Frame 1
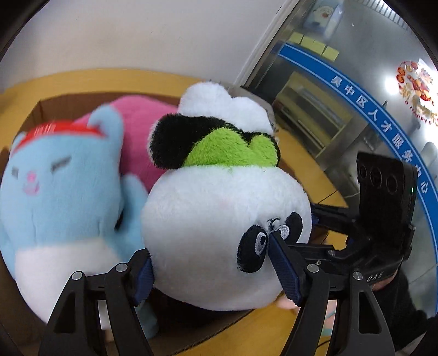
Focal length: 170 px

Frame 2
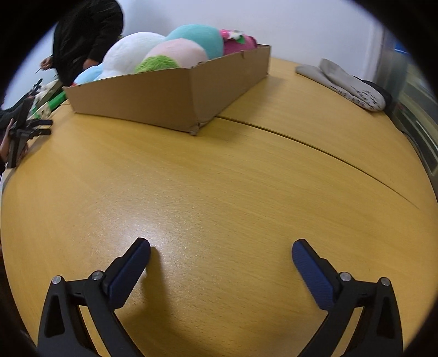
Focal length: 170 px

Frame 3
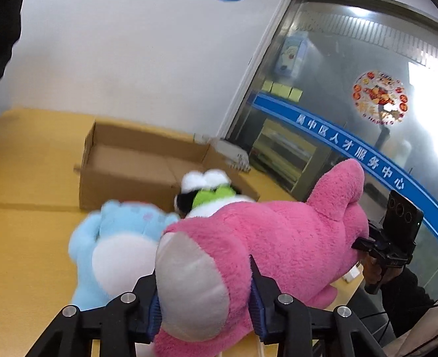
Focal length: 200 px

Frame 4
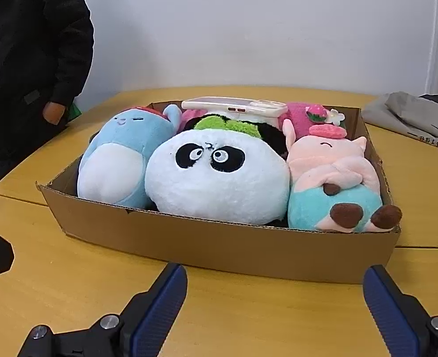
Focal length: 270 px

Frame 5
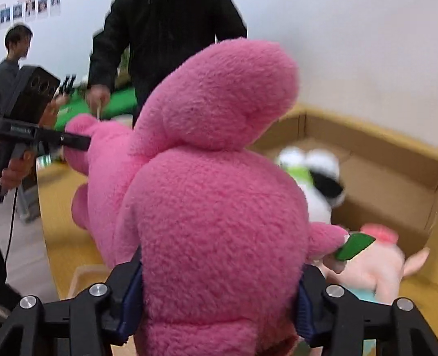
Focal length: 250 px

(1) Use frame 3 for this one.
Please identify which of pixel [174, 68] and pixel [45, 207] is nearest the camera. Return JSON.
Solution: {"answer": "pixel [45, 207]"}
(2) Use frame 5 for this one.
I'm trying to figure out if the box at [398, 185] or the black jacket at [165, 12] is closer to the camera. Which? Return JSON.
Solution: {"answer": "box"}
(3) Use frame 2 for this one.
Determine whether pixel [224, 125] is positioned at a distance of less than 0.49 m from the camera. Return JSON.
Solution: {"answer": true}
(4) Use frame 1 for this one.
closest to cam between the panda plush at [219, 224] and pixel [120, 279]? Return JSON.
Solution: {"answer": "pixel [120, 279]"}
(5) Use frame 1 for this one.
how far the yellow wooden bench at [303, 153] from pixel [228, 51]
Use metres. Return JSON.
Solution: {"answer_m": 0.687}
